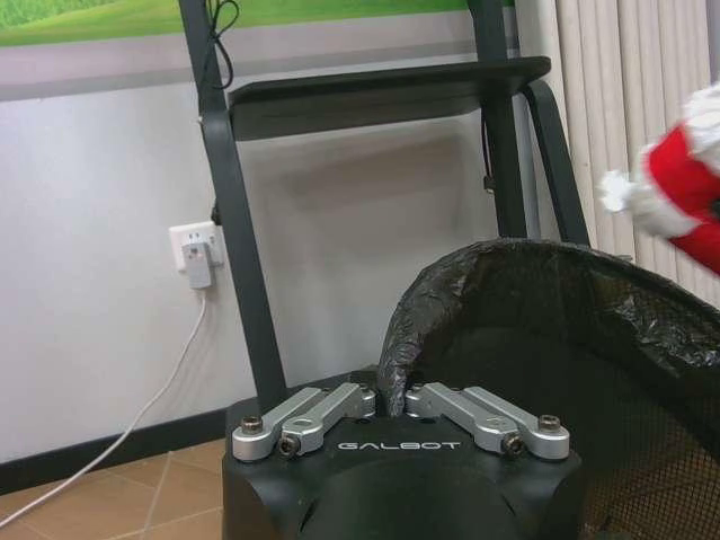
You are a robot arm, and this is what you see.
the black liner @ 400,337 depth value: 0.217 meters.
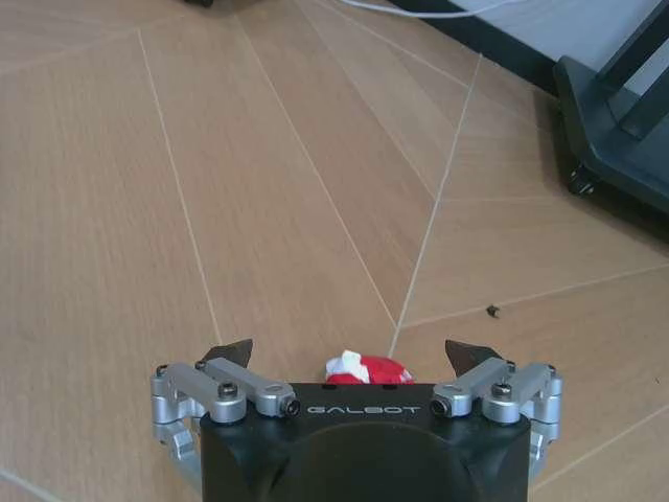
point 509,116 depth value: 0.718 meters.
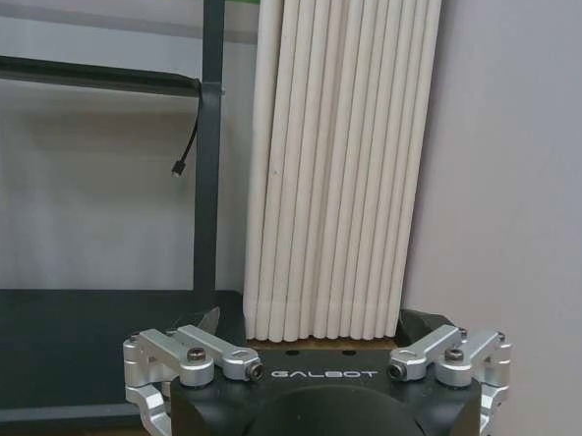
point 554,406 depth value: 0.521 meters.
